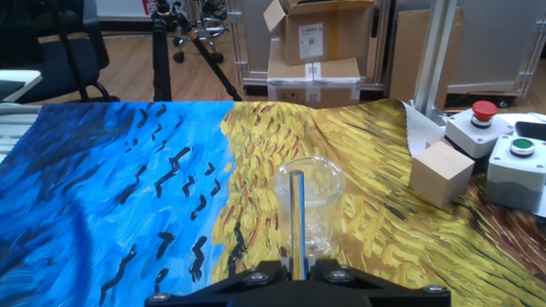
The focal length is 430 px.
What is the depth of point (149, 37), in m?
2.927
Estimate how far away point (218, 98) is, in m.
2.345
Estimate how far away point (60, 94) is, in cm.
163.2
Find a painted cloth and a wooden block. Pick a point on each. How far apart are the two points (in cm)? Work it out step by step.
Painted cloth: pixel (142, 198), depth ≈ 62.1 cm
Wooden block: pixel (440, 172), depth ≈ 57.6 cm
Gap across the image ≈ 42.0 cm
Depth gap = 62.1 − 57.6 = 4.5 cm
Distance = √(gap across the image² + depth gap²) = √(42.0² + 4.5²) = 42.2 cm
